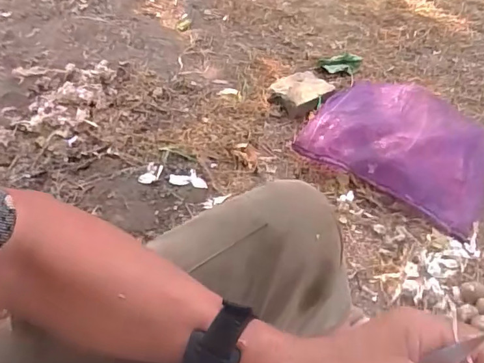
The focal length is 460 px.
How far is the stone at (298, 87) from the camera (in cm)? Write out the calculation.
Edge pixels: (269, 99), (325, 80)
Physical size ≈ 17.1 cm
Size in the image = √((325 - 269)² + (99 - 80)²) = 59 px
Distance from the camera = focal length × physical size / size in the image = 460 × 17.1 / 59 = 133.3 cm
